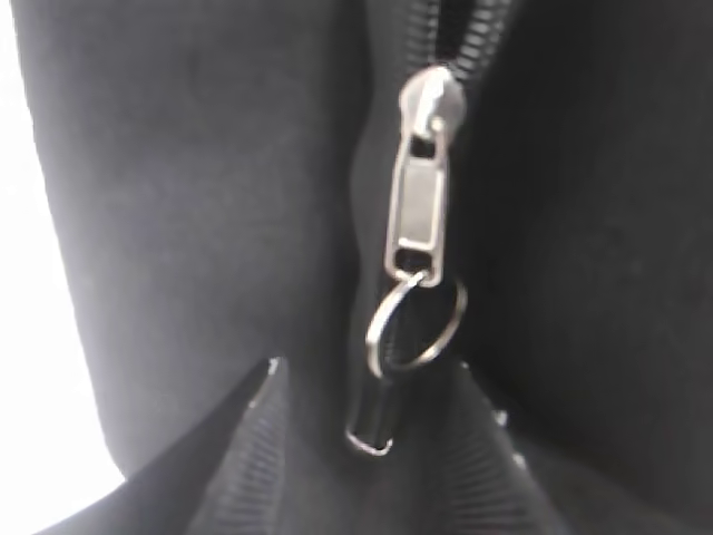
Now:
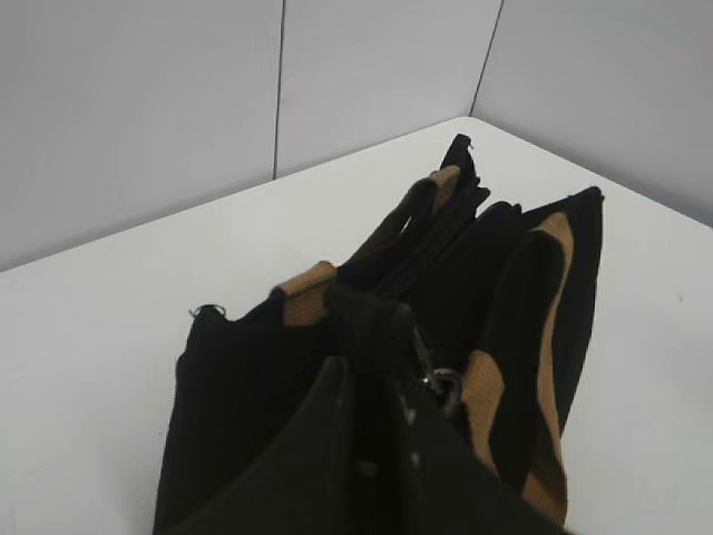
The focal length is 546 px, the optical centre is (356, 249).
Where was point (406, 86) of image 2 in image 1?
out of view
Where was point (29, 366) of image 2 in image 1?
out of view
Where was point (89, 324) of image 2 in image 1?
out of view
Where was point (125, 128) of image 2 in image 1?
out of view
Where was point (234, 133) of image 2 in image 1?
out of view
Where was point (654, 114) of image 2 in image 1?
out of view
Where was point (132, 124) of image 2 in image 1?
out of view
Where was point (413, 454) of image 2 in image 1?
on the gripper
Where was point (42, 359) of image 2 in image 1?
out of view
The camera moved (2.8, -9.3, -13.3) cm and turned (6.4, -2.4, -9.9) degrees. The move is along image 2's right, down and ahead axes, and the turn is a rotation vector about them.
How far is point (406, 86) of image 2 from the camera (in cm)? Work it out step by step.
Match in image 1: out of view, so can't triangulate
Depth by eye ≈ 76.7 cm
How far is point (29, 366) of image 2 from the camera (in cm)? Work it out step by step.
Match in image 1: out of view, so can't triangulate
Depth by eye ≈ 39.0 cm
